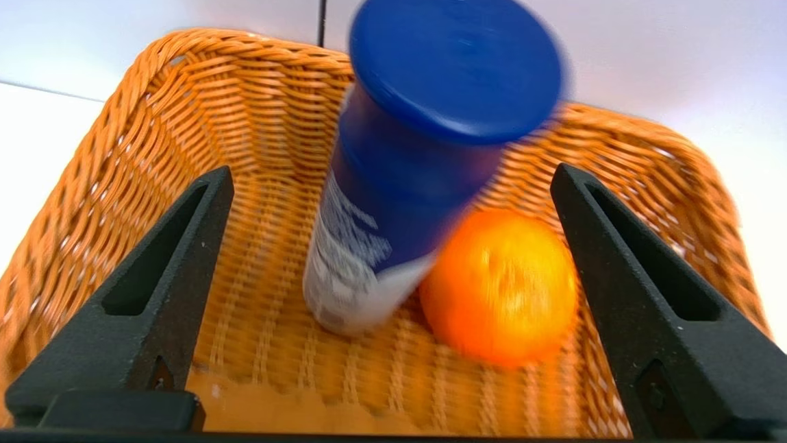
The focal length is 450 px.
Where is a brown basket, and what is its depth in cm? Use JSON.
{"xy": [228, 95], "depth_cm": 24.8}
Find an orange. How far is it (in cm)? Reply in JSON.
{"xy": [499, 284], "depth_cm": 18.8}
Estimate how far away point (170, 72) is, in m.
0.225
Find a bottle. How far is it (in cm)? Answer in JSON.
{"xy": [453, 53], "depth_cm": 9.5}
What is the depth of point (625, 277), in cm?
8.5
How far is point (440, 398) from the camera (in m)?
0.227
